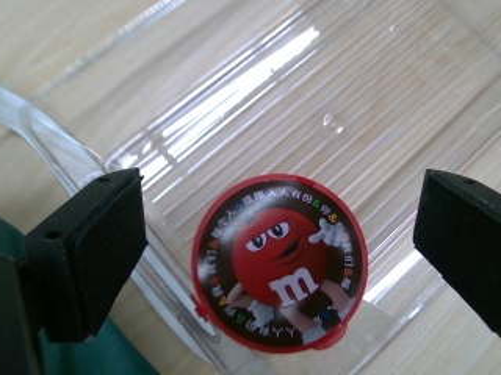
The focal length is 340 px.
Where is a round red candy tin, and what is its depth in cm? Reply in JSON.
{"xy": [281, 250], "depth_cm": 12.2}
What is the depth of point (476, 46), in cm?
23.3
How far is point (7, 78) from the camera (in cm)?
22.0
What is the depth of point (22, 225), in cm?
20.0
